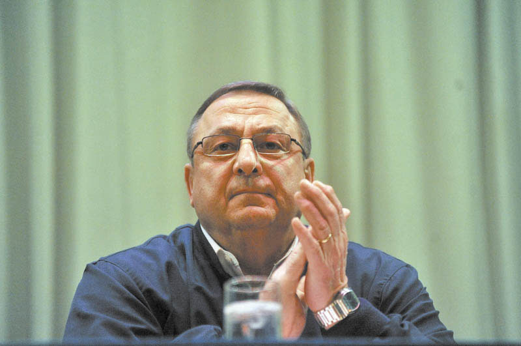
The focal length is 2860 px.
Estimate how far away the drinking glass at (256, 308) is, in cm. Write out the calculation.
Endpoints: (252, 275), (252, 340)
True span ≈ 6.9 cm
Span in the image = 340 − 275 = 65 px
Depth = focal length × true span ÷ span in the image = 2860 × 6.9 ÷ 65 = 303.6 cm
